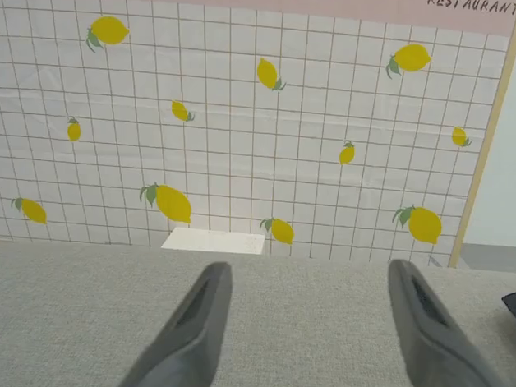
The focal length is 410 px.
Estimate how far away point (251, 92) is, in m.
0.838
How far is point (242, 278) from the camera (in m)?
0.396
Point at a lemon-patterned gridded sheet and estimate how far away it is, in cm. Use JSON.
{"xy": [143, 115], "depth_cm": 86.4}
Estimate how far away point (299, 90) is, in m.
0.834
